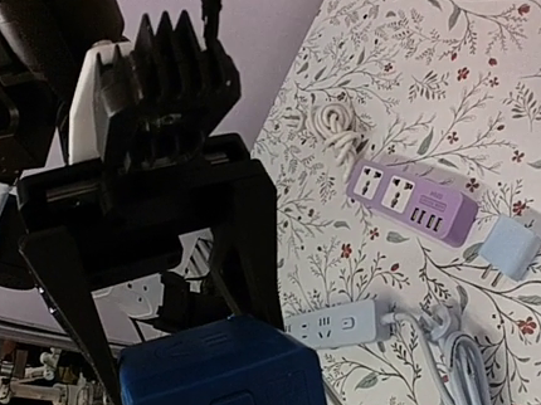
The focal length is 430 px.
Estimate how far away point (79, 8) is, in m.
0.146
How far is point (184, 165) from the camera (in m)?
0.170
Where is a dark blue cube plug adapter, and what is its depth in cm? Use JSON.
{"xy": [225, 403], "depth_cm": 11.6}
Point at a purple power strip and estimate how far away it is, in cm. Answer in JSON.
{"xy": [427, 205], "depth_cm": 38.3}
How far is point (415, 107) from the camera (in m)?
0.458
